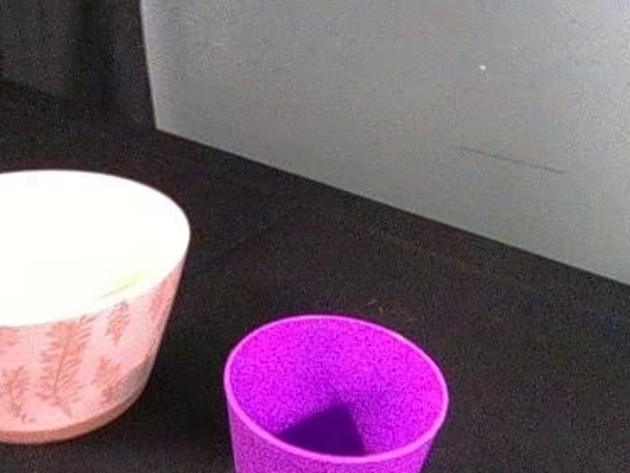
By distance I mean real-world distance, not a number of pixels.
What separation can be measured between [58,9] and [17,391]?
77.0 centimetres

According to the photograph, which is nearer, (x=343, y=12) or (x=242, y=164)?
(x=242, y=164)

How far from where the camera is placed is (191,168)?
534 millimetres

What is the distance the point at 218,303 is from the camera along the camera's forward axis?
1.232 feet

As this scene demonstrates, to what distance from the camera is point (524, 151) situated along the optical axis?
29.56 inches

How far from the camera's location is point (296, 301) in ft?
1.260

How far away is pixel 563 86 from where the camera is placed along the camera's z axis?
0.705m

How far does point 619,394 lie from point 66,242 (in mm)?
284

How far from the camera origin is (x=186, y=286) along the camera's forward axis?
388 mm

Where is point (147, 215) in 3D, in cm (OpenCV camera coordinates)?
(-8.1, -1.0, 31.6)

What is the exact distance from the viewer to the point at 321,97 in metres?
0.857

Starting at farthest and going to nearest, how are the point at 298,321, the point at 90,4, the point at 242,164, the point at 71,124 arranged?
the point at 90,4 > the point at 71,124 > the point at 242,164 > the point at 298,321

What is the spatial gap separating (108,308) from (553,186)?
618 mm

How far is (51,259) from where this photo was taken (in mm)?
327

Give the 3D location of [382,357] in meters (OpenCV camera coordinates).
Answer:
(0.021, 0.039, 0.216)

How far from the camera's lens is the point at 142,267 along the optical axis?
31.9 cm

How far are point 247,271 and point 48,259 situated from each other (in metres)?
0.125

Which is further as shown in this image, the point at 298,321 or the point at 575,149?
the point at 575,149

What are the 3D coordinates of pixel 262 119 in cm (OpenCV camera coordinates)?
(-7.4, -16.1, 92.1)

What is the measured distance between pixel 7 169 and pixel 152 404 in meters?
0.307

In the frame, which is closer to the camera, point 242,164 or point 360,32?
point 242,164

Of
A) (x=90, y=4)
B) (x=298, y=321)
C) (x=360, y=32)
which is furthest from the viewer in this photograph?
(x=90, y=4)

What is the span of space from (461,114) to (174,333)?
1.708ft
